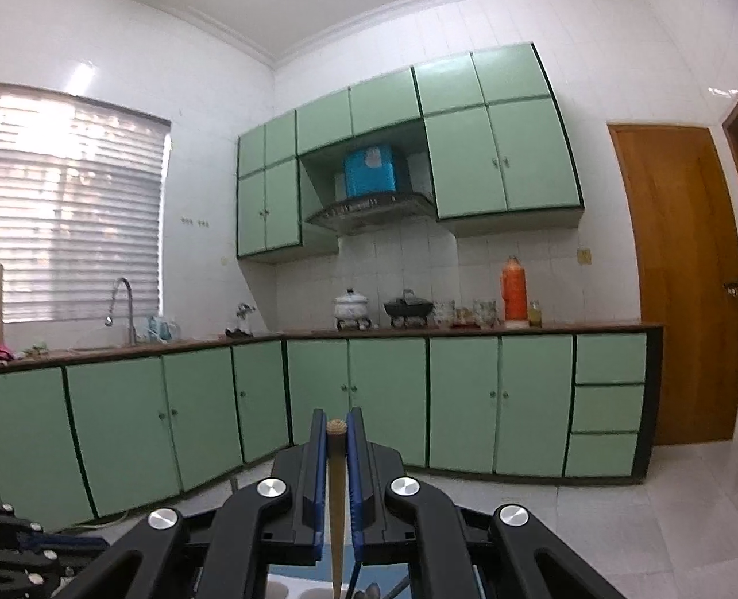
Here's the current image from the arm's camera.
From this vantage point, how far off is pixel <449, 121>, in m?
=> About 1.779 meters.
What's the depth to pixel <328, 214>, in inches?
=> Somewhere near 84.3 inches.
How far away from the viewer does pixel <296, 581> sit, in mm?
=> Roughly 259 millimeters.
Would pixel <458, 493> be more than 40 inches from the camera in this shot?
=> Yes
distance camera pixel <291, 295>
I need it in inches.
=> It's 113.1 inches away.
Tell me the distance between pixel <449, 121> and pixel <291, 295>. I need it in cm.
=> I get 183.6 centimeters.
